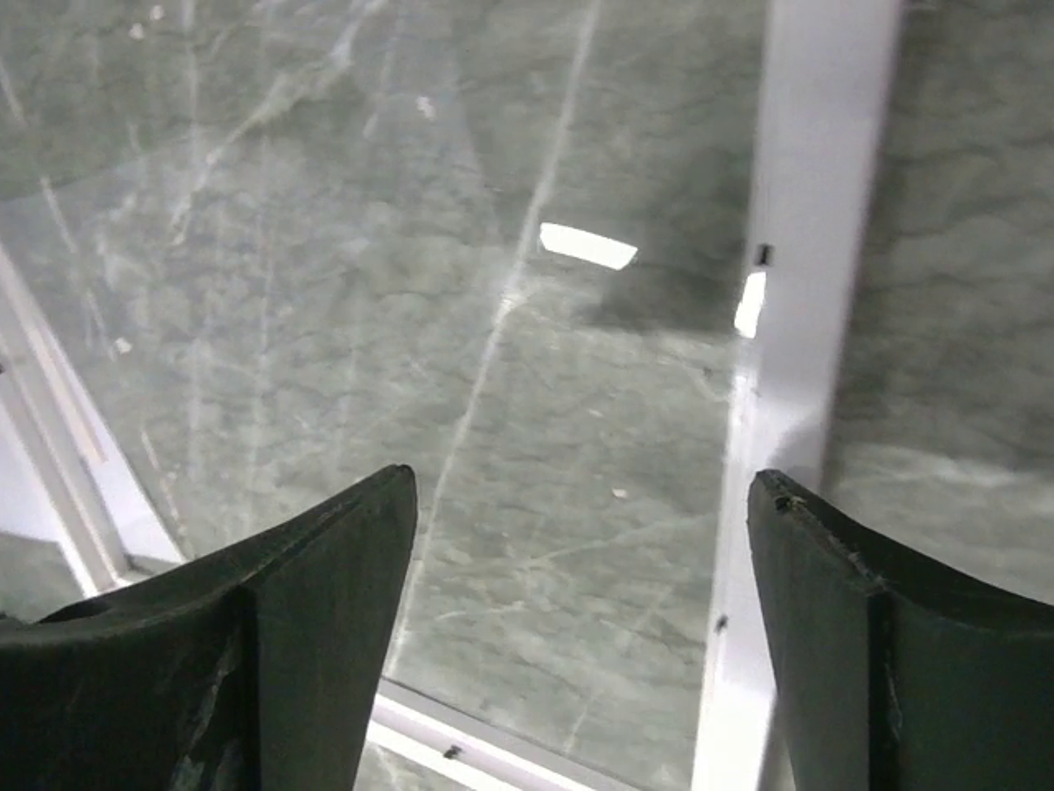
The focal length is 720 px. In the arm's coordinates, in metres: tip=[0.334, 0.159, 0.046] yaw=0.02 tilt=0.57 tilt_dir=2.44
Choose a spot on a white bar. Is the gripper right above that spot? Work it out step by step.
White bar: at (830, 37)
Going straight down, the gripper lands at: (649, 404)
Error right in the picture ~ 0.033 m
Error up in the picture ~ 0.082 m
Picture right, in the arm's axes = (cos(yaw), sin(yaw)) = (cos(0.02), sin(0.02)) = (1.000, 0.020)
Picture up, in the arm's axes = (-sin(yaw), cos(yaw)) = (-0.020, 1.000)
Move = error right * picture right + error up * picture up = 0.033 * (1.000, 0.020) + 0.082 * (-0.020, 1.000) = (0.031, 0.083) m
New position = tip + move = (0.334, 0.159) + (0.031, 0.083) = (0.365, 0.242) m
Length of the move = sqrt(0.031**2 + 0.083**2) = 0.089 m
Lined up (within 0.02 m)? 0.089 >= 0.02, so no
